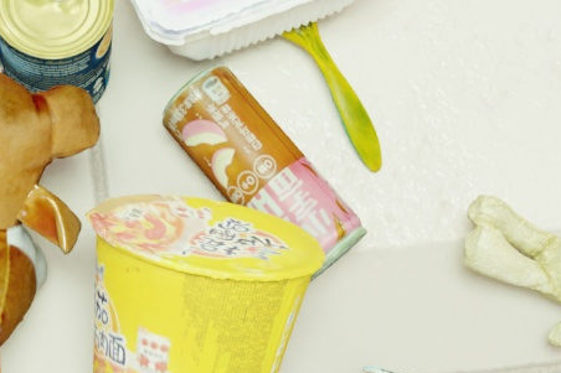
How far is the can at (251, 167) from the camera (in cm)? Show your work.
Edge pixels: (184, 84), (337, 260)
Actual size across the line of sight ≈ 15.2 cm
Size in pixels = √((337 - 184)² + (260 - 84)²) = 233 px
Focal length ≈ 1140 px
Distance from the camera = focal length · actual size / size in pixels = 1140 · 15.2 / 233 = 74.4 cm
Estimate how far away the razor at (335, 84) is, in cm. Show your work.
Edge pixels: (291, 29), (381, 169)
Actual size across the line of sight ≈ 11.3 cm
Size in pixels = √((381 - 291)² + (169 - 29)²) = 166 px
Distance from the camera = focal length · actual size / size in pixels = 1140 · 11.3 / 166 = 77.6 cm
